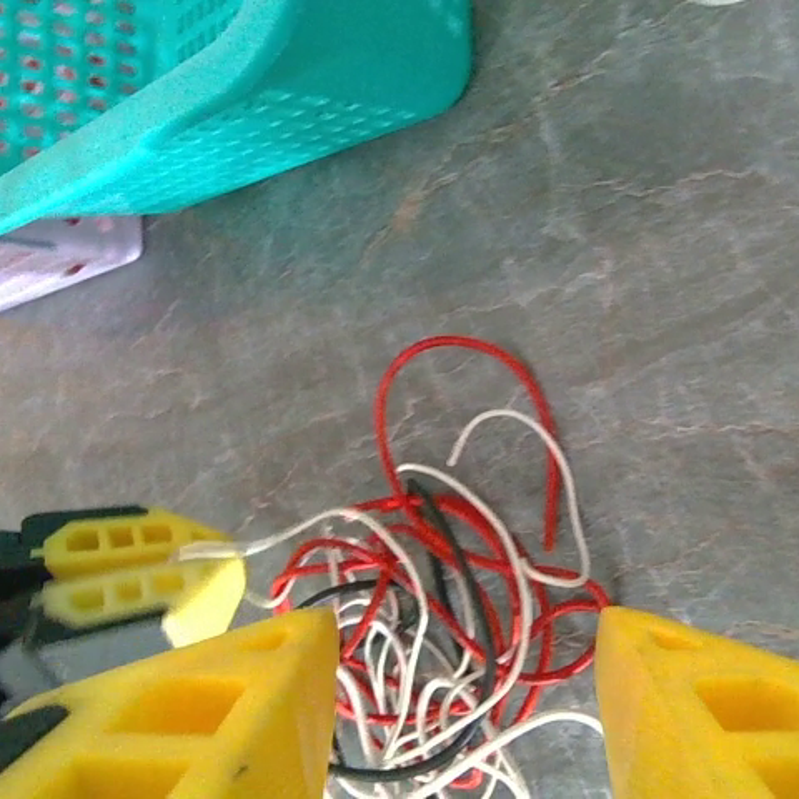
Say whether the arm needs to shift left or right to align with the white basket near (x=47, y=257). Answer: left
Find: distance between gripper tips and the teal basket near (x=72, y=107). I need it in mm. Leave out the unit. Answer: 332
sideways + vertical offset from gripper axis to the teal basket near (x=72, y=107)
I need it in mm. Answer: left by 188 and up by 61
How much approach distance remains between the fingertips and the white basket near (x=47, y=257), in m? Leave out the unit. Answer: 0.25
